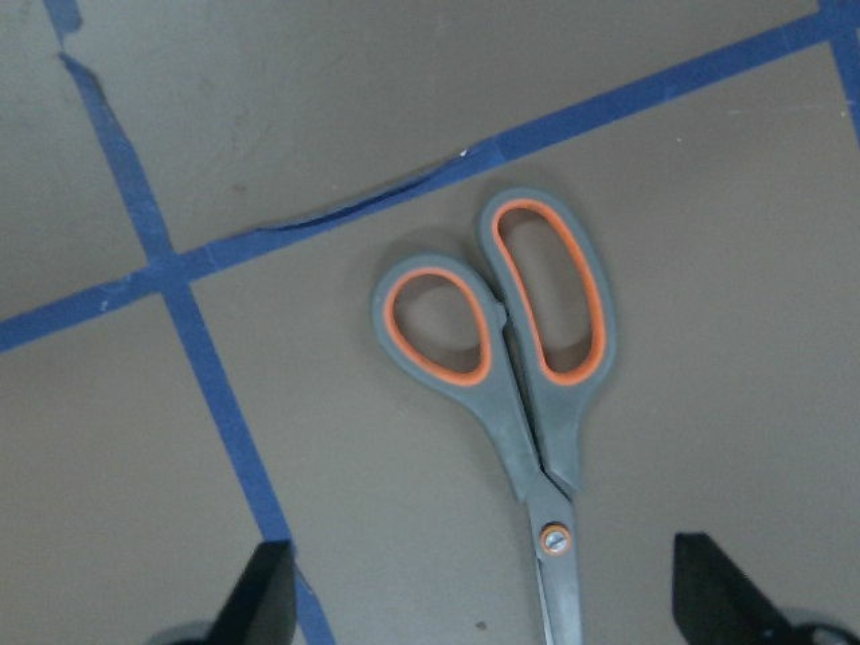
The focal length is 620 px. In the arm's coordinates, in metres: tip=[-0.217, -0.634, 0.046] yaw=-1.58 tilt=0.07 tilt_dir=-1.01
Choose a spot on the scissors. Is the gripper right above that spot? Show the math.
Scissors: at (539, 415)
Where the gripper would land: (457, 476)
Error right in the picture ≈ 0.027 m
Error up in the picture ≈ 0.023 m
Picture right, in the arm's axes = (cos(yaw), sin(yaw)) = (cos(-1.58), sin(-1.58)) = (-0.009, -1.000)
Picture up, in the arm's axes = (-sin(yaw), cos(yaw)) = (1.000, -0.009)
Move = error right × picture right + error up × picture up = 0.027 × (-0.009, -1.000) + 0.023 × (1.000, -0.009) = (0.023, -0.027) m
New position = tip + move = (-0.217, -0.634) + (0.023, -0.027) = (-0.194, -0.661) m
Length of the move = √(0.023² + (-0.027)²) = 0.035 m
Lined up (within 0.02 m)? 0.035 ≥ 0.02, so no
